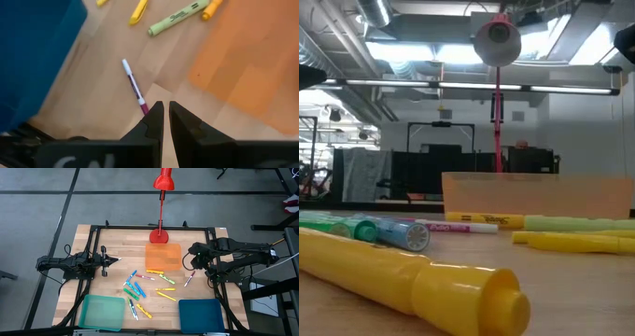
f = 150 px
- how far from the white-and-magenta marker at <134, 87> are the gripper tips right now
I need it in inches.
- Looks like 7.0 inches.
